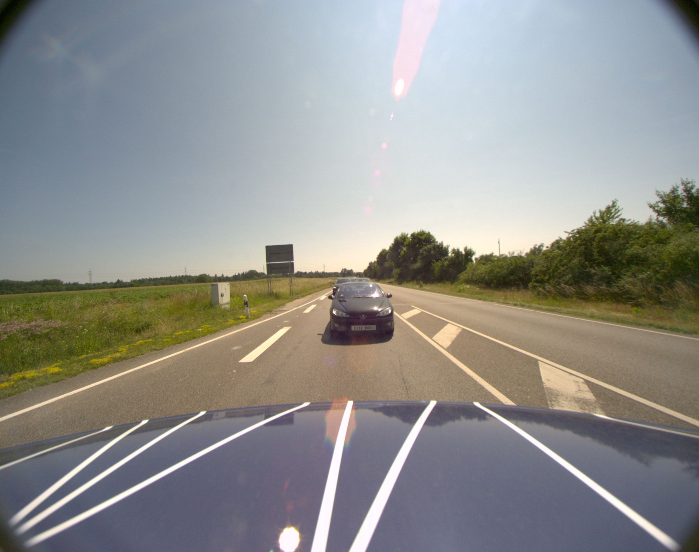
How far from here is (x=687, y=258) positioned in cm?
950

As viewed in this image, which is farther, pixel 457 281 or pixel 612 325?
pixel 457 281

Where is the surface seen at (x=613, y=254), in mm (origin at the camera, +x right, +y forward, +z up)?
(13612, 12726, 1274)

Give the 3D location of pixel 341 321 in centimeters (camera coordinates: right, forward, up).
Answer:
(-22, 603, -106)

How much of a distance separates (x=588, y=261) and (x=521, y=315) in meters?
8.03

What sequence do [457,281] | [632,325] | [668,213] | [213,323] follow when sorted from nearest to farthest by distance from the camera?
[632,325] < [213,323] < [668,213] < [457,281]

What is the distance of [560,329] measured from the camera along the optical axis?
23.3 feet

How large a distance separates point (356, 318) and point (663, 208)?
1992cm

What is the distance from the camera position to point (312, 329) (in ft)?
26.3

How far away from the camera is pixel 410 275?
52026mm

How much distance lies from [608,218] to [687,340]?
20436 mm

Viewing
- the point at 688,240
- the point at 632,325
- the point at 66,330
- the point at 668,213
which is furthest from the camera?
the point at 668,213

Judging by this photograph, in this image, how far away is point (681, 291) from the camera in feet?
32.5

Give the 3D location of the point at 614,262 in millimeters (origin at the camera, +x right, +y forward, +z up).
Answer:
(13651, 12730, 866)

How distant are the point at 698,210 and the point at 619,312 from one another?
975cm

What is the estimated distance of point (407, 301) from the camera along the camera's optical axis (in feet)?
51.0

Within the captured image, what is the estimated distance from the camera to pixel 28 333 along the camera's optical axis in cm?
705

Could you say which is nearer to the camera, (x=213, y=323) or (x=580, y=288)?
(x=213, y=323)

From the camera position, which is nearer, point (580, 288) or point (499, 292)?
point (580, 288)

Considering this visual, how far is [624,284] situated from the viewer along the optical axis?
11089mm

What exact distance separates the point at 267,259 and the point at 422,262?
86.2 ft

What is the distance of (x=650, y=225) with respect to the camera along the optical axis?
505 inches

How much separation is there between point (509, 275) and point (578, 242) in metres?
5.42
